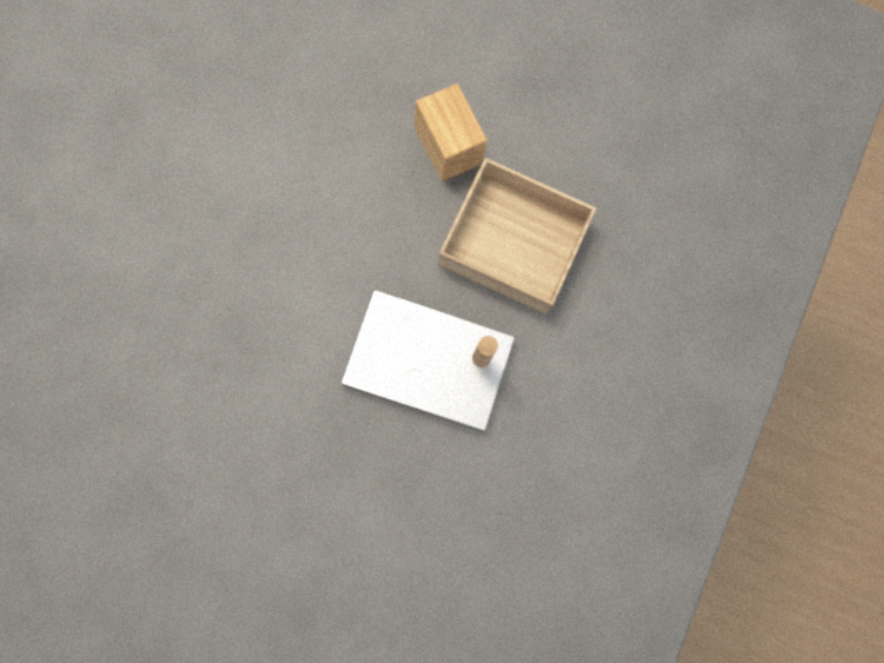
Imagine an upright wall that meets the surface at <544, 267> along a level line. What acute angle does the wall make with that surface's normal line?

0 degrees

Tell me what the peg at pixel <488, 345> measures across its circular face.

0.5 inches

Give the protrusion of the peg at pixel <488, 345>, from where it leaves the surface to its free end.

1.9 inches

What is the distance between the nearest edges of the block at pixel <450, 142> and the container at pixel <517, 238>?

0.2 inches

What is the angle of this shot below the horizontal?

78 degrees

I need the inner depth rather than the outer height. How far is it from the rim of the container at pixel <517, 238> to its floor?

1.1 inches

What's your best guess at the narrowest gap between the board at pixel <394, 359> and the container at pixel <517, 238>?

1.1 inches

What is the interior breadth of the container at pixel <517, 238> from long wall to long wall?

2.9 inches

